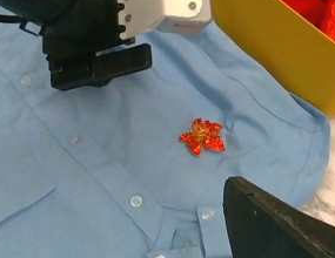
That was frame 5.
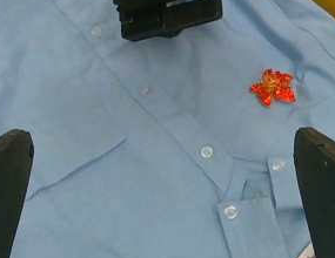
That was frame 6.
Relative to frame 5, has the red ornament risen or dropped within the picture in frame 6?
Risen

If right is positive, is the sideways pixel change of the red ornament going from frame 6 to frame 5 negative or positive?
Negative

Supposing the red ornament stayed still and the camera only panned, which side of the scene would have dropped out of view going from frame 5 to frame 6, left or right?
Right

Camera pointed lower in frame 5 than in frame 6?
No

